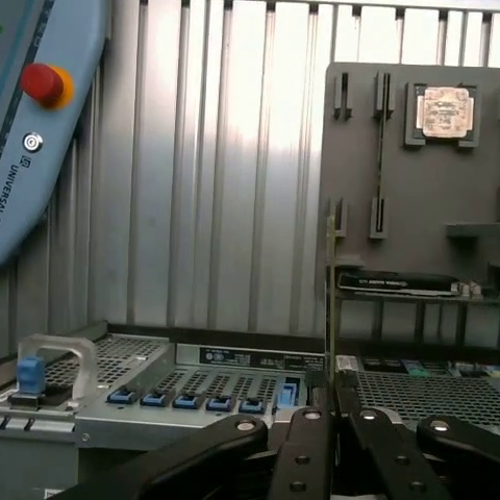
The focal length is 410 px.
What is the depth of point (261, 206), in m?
0.386
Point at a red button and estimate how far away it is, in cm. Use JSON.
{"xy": [41, 82], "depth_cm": 32.8}
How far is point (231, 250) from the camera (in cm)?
38.8
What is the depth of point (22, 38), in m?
0.350
